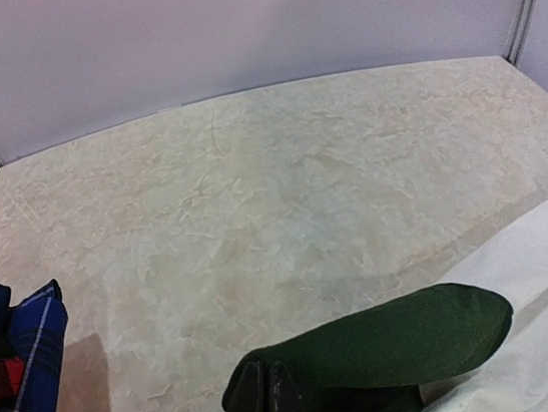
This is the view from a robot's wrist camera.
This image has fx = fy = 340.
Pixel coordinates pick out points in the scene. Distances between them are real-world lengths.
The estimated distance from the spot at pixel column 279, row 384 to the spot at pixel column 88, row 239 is 38 cm.
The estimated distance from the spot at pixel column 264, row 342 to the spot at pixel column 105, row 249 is 22 cm.
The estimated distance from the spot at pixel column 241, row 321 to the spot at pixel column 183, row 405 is 10 cm.
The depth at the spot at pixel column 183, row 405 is 26 cm.
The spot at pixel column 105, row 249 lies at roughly 37 cm from the camera.
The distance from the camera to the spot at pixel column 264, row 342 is 29 cm.
